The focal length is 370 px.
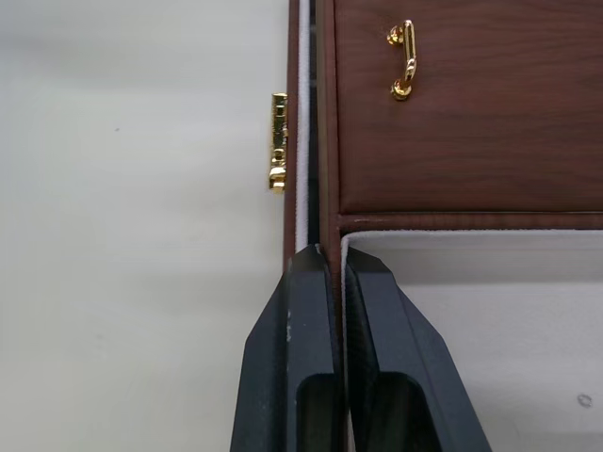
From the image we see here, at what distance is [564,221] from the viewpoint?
8.5cm

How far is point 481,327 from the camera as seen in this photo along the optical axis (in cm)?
10.1

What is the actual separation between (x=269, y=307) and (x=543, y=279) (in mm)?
82

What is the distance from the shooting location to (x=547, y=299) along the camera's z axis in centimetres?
10.3

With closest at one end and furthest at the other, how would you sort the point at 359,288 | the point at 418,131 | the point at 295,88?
the point at 359,288 → the point at 418,131 → the point at 295,88

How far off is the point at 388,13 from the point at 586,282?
0.095 meters

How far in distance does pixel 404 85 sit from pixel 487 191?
0.034m

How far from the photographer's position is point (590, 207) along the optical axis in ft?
0.288

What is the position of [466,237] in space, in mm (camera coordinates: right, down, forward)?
(42, 3, 92)

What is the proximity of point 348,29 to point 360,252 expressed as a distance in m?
0.064

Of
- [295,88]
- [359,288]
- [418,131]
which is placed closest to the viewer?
[359,288]

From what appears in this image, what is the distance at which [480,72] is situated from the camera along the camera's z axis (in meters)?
0.098

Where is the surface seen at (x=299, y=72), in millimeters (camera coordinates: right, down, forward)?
(0, -48, 114)

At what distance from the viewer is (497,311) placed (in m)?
0.101

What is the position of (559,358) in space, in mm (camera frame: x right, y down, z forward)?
(72, 37, 100)

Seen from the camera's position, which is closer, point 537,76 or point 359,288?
point 359,288

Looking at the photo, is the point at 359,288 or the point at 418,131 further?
the point at 418,131

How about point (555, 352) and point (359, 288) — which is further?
point (555, 352)

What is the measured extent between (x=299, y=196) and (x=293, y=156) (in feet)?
0.047

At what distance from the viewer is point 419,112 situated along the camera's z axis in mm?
94

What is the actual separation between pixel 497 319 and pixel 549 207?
3.4 cm

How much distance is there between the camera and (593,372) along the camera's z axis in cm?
9.9

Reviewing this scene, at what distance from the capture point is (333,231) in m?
0.081
